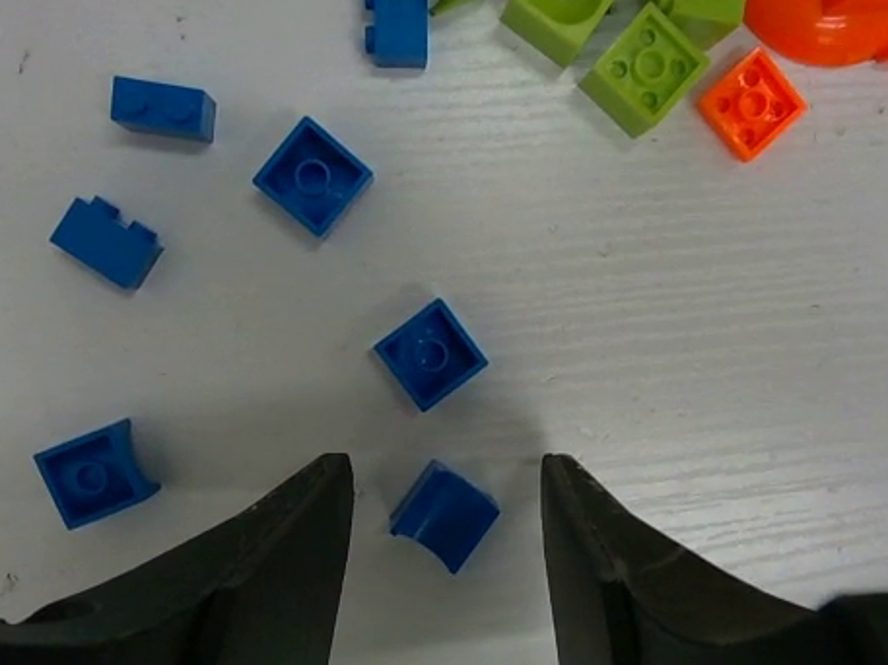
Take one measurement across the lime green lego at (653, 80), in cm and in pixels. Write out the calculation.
Physical span ≈ 1.5 cm
Opposite edges: (615, 45), (676, 101)
Span in the image = √((676 - 615)² + (101 - 45)²) = 83 px
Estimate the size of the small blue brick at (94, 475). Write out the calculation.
Physical span ≈ 1.7 cm
Opposite edges: (51, 494), (135, 458)
Span in the image = √((135 - 51)² + (494 - 458)²) = 91 px
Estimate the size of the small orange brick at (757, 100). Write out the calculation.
Physical span ≈ 1.7 cm
Opposite edges: (720, 134), (785, 76)
Span in the image = √((785 - 720)² + (134 - 76)²) = 87 px
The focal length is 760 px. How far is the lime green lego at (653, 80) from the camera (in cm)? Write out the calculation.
Depth = focal length · physical span / span in the image = 760 · 1.5 / 83 = 13.7 cm
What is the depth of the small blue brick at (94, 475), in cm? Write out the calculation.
Depth = focal length · physical span / span in the image = 760 · 1.7 / 91 = 14.2 cm
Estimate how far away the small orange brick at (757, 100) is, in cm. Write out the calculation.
Depth = focal length · physical span / span in the image = 760 · 1.7 / 87 = 14.9 cm
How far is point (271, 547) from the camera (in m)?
0.095
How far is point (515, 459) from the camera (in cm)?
15.7
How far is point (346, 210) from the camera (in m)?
0.143
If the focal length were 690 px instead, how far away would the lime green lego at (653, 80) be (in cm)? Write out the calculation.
Depth = focal length · physical span / span in the image = 690 · 1.5 / 83 = 12.5 cm
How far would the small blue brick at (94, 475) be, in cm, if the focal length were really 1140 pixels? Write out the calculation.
Depth = focal length · physical span / span in the image = 1140 · 1.7 / 91 = 21.3 cm
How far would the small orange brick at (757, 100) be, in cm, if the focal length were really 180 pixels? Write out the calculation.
Depth = focal length · physical span / span in the image = 180 · 1.7 / 87 = 3.5 cm
